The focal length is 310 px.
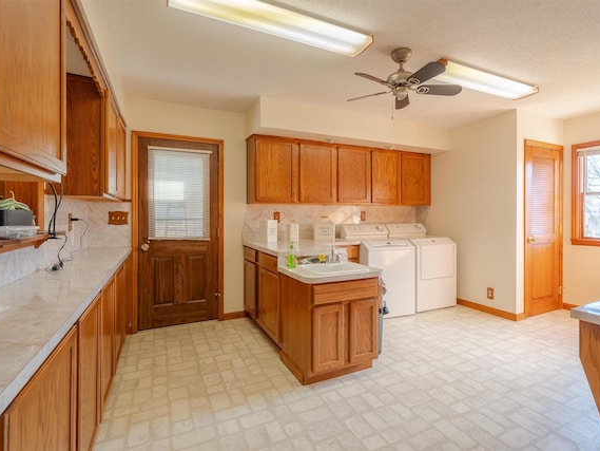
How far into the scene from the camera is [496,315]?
3.82 meters

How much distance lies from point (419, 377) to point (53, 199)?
3168mm

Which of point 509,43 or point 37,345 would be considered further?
point 509,43

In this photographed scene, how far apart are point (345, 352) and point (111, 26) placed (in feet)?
9.45

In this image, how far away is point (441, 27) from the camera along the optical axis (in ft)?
6.78

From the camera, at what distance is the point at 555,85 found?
9.59 ft

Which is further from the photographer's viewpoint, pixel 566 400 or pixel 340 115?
pixel 340 115

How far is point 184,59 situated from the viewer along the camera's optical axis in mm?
2579

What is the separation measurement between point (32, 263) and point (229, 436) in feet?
5.26

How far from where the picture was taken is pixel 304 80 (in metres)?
2.91

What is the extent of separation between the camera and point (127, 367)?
8.63 ft

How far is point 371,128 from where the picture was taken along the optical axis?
12.9ft

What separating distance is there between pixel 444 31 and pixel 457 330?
9.61 feet

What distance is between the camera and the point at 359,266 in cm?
262

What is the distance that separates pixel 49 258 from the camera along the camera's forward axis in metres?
2.23

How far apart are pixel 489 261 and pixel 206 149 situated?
3869mm

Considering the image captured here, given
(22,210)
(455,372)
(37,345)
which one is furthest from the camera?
(455,372)

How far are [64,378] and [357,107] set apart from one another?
3511 millimetres

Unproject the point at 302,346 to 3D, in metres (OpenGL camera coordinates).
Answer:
(0.02, -0.94, -2.37)

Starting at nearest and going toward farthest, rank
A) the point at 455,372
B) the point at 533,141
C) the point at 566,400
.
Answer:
the point at 566,400 < the point at 455,372 < the point at 533,141

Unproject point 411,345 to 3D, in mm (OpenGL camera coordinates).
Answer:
(1111, -1193, -3003)

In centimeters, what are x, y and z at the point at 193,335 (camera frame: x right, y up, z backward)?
(-114, -118, -333)
